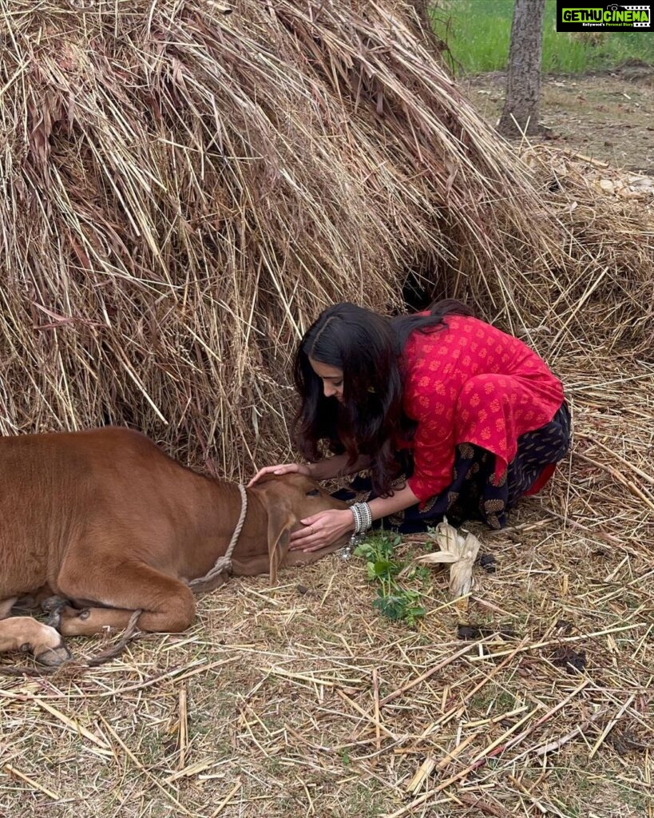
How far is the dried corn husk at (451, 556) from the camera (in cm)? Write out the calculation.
Endpoints: (479, 541), (449, 593)
Actual span ≈ 26.4 cm
Apparent span = sqrt((479 - 449)^2 + (593 - 541)^2) = 60 px
Focal length ≈ 930 px
Distance from the camera = focal length * actual span / apparent span = 930 * 26.4 / 60 = 409.2 cm
